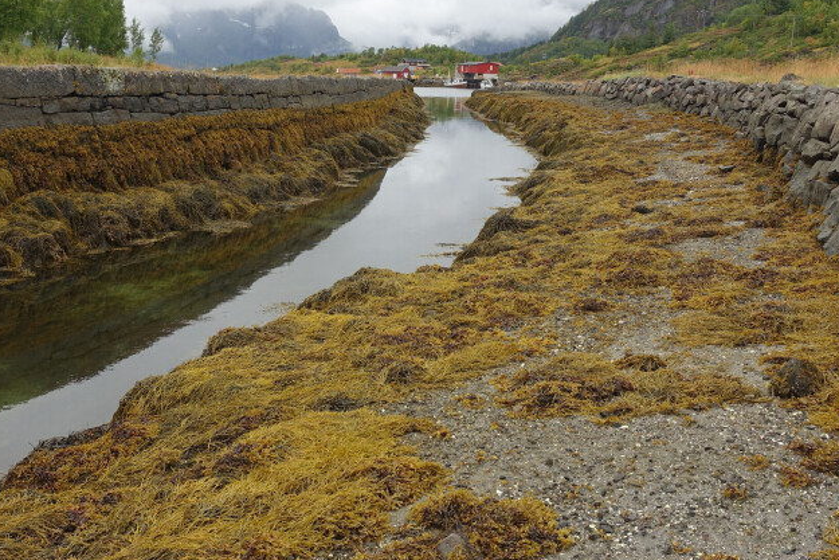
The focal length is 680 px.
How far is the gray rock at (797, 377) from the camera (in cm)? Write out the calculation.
Edges: (770, 377), (819, 377)
Actual span ≈ 34.3 cm
Span in the image = 819 - 770 = 49 px
Depth = focal length * actual span / span in the image = 680 * 34.3 / 49 = 476.0 cm
